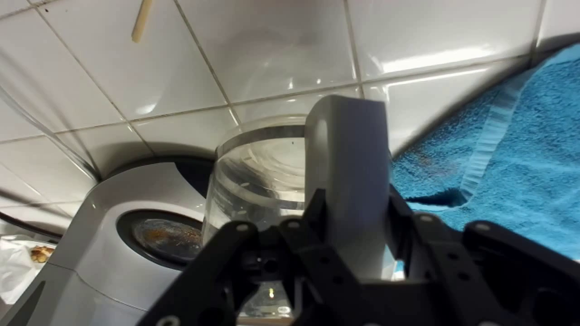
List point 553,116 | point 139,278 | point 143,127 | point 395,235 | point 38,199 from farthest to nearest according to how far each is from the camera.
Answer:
point 38,199 → point 139,278 → point 143,127 → point 553,116 → point 395,235

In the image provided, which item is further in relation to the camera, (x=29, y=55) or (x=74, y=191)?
(x=74, y=191)

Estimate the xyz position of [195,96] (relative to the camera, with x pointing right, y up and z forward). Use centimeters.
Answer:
(-8.4, 6.0, 28.6)

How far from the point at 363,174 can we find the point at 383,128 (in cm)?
2.6

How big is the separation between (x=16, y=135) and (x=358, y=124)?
1.307 ft

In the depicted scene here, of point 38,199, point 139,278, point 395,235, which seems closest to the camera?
point 395,235

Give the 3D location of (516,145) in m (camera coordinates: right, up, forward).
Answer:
(0.174, 0.016, 0.258)

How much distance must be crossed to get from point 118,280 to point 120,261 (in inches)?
0.83

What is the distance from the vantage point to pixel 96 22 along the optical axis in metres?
0.250

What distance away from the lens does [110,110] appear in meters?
0.316

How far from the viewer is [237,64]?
0.256 m

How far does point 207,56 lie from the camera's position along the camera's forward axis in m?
0.256

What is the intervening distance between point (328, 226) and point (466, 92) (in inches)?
6.60

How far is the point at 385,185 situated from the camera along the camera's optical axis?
0.503ft

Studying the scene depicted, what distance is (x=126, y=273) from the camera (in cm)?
37.7

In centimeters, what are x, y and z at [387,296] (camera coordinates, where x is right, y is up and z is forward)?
(2.6, -3.6, 9.0)

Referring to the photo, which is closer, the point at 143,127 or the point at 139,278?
the point at 143,127

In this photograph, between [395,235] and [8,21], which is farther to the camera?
[8,21]

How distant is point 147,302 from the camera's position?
1.280 feet

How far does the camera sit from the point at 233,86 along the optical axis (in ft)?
0.892

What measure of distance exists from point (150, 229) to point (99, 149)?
4.14 inches

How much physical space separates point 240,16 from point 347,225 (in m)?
0.165

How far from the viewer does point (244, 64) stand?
0.838ft
